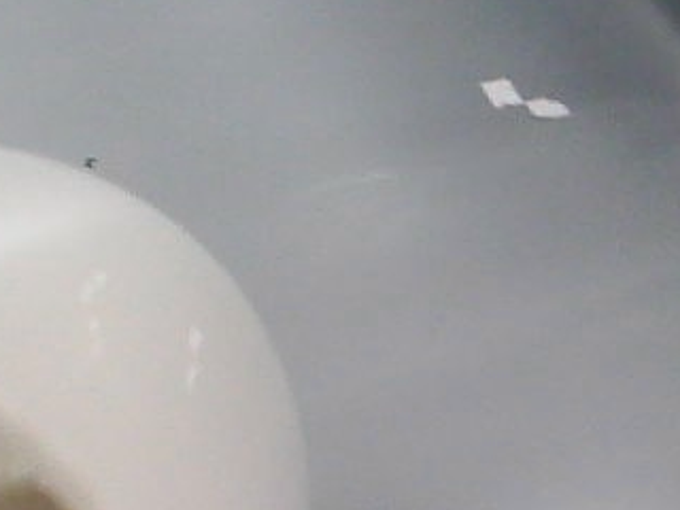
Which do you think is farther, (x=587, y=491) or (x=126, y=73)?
(x=126, y=73)

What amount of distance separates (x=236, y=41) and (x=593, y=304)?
85.0 cm

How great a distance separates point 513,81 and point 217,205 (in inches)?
22.31

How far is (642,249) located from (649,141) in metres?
0.24

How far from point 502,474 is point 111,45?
111.0 centimetres

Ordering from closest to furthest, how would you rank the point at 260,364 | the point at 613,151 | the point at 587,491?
the point at 260,364, the point at 587,491, the point at 613,151

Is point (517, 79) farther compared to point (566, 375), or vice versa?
point (517, 79)

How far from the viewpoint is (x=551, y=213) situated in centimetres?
161.0

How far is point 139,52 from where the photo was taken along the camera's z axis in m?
1.93

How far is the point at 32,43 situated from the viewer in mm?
1942

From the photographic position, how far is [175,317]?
157 mm

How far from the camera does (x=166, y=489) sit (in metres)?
0.13

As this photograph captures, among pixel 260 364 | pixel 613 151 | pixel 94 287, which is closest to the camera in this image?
pixel 94 287

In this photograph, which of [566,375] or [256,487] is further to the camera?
[566,375]

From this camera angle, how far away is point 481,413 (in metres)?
1.36

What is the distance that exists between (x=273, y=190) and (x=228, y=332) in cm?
150.3

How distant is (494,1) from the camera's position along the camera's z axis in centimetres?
198.2

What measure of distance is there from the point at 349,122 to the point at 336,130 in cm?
2.9

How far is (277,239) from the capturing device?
62.52 inches

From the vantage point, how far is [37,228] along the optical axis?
135 mm

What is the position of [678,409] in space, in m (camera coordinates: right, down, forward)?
(0.435, 0.199, 1.353)

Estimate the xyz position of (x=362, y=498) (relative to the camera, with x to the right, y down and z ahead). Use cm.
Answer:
(2.8, 30.1, 128.1)

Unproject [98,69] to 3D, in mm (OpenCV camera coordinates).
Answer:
(-433, -334, 1890)
